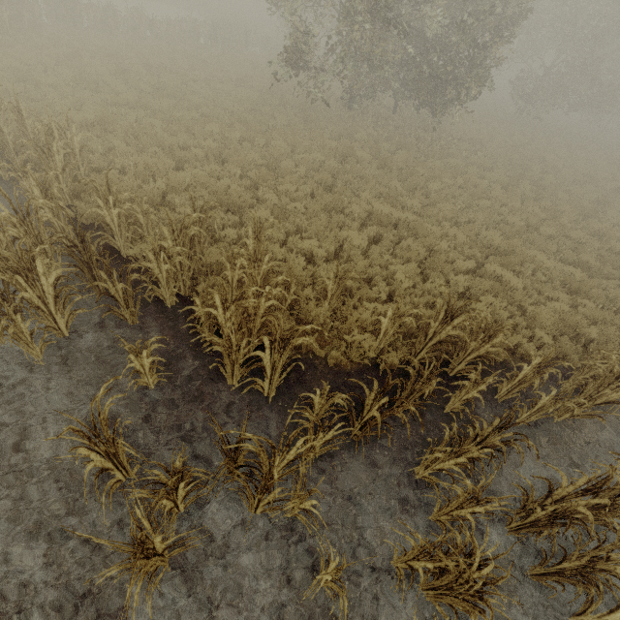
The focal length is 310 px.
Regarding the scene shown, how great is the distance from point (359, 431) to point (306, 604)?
2044 mm

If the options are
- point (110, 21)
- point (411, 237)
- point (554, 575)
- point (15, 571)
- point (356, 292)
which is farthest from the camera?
point (110, 21)

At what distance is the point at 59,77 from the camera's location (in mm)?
13664

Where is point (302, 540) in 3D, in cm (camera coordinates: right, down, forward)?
(-9, 300, 404)

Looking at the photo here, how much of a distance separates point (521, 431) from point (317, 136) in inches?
540

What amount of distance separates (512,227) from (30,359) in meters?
14.5

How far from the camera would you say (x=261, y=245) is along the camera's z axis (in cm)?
621

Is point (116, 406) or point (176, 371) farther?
point (176, 371)

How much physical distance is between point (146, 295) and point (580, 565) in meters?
7.31

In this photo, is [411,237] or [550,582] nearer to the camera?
[550,582]

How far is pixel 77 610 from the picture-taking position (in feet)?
10.7

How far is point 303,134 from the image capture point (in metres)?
14.5

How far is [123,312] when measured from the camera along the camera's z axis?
18.0 feet

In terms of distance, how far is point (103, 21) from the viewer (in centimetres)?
2186

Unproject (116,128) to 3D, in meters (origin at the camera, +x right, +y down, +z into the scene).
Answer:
(-6.79, -6.38, 10.89)

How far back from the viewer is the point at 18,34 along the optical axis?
1623cm

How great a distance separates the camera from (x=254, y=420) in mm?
4977

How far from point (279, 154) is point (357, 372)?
9778 millimetres

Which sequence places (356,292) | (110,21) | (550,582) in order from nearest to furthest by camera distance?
(550,582), (356,292), (110,21)

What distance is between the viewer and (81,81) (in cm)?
1336

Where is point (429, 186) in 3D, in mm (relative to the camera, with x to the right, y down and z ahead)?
(4797, -4952, 12430)

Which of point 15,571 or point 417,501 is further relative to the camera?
point 417,501
